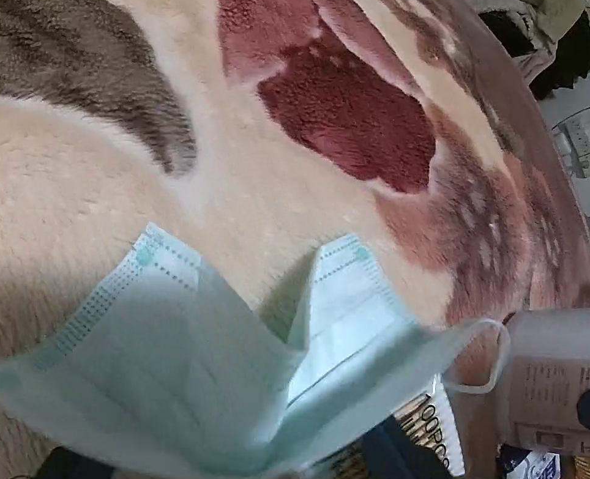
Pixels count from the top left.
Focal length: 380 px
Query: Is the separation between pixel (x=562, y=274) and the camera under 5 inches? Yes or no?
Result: No.
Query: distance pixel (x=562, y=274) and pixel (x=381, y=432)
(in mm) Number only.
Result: 349
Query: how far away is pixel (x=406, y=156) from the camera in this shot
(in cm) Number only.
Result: 22.0
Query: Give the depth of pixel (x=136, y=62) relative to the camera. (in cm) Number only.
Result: 15.5
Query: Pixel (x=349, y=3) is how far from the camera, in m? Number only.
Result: 0.285
